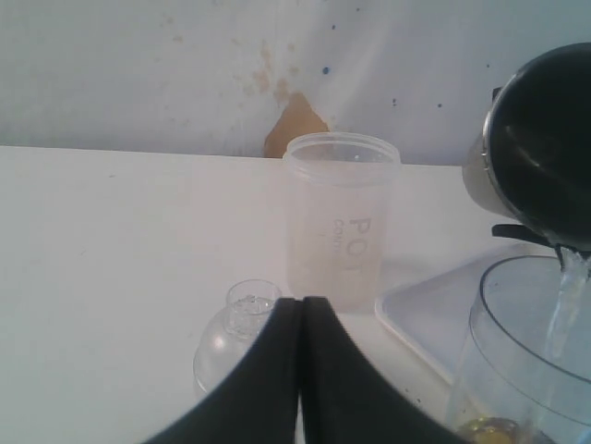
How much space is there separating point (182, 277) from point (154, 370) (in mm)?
108

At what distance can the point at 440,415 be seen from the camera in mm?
321

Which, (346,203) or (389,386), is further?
(346,203)

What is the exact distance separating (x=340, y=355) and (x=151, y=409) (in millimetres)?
275

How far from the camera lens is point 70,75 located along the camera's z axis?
2.200 feet

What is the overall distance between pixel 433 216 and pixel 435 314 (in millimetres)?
179

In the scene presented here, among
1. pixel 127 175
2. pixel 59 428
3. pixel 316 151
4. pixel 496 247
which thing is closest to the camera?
pixel 59 428

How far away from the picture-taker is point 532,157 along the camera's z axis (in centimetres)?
23.8

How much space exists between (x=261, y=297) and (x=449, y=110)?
17.29 inches

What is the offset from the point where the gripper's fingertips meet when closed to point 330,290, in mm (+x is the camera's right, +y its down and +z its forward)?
(30, 46, 279)

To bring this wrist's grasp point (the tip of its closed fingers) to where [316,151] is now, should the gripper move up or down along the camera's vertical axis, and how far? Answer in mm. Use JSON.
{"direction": "up", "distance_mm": 75}

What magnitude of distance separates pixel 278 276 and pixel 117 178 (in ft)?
0.962

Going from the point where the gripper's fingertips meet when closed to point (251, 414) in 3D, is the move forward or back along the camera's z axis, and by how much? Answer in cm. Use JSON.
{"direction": "back", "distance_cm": 5.3}

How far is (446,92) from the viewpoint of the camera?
2.177 ft

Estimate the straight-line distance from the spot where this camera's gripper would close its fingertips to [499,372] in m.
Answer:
0.117

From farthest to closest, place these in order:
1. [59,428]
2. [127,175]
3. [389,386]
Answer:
[127,175] > [59,428] > [389,386]

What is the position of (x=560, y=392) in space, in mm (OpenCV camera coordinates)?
(105, 75, 180)

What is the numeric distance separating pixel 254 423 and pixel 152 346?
1.070 feet

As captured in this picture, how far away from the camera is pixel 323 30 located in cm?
62.9

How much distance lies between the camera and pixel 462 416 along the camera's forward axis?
0.224 metres

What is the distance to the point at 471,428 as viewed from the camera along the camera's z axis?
0.220 meters

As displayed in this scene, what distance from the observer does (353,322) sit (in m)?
0.396

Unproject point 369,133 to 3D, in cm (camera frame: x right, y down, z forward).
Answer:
(11.7, -10.4, 69.8)

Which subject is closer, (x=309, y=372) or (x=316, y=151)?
(x=309, y=372)

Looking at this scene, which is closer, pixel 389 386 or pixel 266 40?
pixel 389 386

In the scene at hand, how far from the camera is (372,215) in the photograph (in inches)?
14.21

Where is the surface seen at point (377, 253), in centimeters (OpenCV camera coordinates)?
(7.2, 4.5, 39.2)
